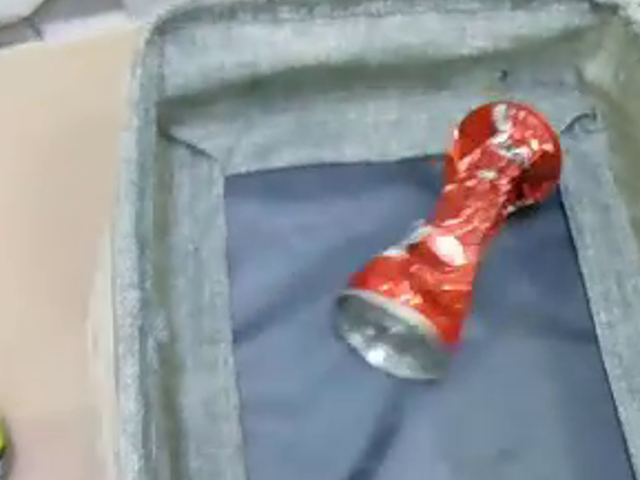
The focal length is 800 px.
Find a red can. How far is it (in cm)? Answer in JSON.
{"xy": [455, 233], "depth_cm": 32.2}
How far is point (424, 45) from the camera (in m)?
0.36
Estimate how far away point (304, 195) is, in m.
0.36
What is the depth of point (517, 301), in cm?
35.6
